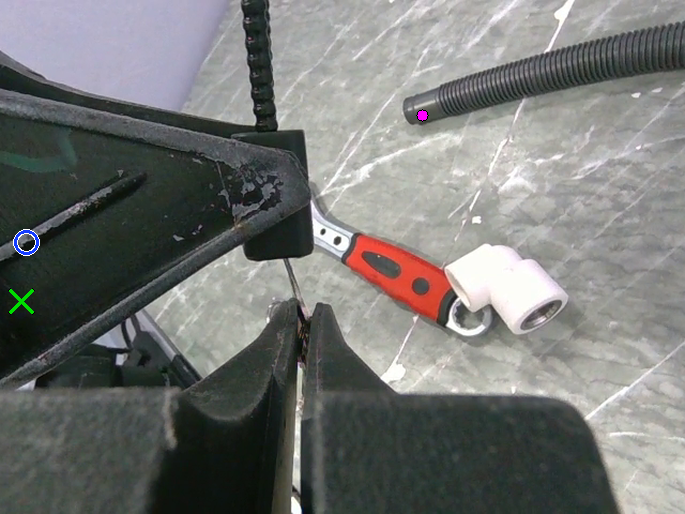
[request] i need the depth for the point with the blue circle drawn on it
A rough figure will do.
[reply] roughly 9 centimetres
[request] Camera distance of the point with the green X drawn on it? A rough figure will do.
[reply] roughly 10 centimetres
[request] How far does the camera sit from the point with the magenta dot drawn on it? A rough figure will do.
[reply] roughly 37 centimetres
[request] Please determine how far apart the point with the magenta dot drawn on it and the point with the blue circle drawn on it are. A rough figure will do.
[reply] roughly 33 centimetres
